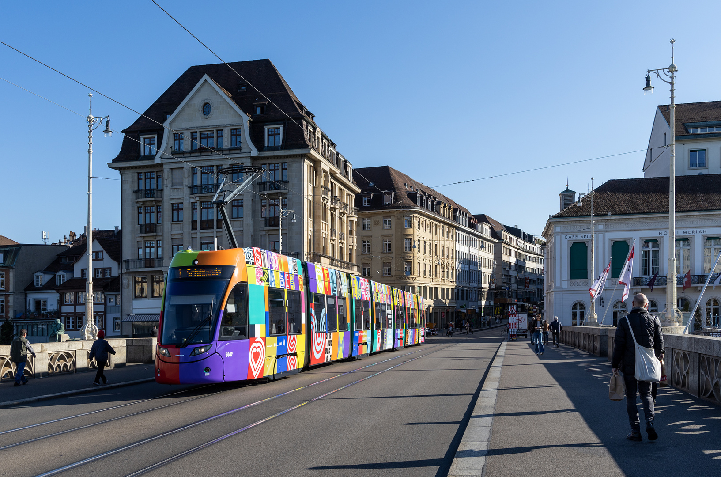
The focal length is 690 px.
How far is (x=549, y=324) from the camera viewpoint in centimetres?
6191

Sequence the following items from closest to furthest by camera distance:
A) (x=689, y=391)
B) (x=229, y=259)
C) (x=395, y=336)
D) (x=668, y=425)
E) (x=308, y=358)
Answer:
(x=668, y=425), (x=689, y=391), (x=229, y=259), (x=308, y=358), (x=395, y=336)

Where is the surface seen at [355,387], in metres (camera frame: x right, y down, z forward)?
(-0.11, 3.40, 15.75)

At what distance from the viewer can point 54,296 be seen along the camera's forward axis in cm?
7712

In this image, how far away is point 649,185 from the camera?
212 ft

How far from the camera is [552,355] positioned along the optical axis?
27.5 metres

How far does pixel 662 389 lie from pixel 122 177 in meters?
53.8

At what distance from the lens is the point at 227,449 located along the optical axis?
8375 millimetres

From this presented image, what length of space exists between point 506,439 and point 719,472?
8.08 ft

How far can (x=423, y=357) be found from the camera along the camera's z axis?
28953 millimetres

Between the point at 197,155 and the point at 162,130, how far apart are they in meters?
4.20

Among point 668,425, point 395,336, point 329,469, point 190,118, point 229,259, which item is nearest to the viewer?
point 329,469

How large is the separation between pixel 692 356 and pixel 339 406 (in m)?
6.46

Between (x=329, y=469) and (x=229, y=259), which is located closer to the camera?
(x=329, y=469)

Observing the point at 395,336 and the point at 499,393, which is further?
the point at 395,336

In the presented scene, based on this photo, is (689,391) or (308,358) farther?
(308,358)

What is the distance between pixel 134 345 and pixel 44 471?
1949cm

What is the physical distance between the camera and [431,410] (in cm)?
1176

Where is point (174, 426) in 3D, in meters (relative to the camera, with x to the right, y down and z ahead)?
(-2.76, 2.79, 10.25)

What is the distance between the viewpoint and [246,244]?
180 ft

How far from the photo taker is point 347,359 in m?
28.2

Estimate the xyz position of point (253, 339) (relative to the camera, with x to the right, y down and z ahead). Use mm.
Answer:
(-2439, 2294, 15711)

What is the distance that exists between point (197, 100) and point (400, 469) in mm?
53198
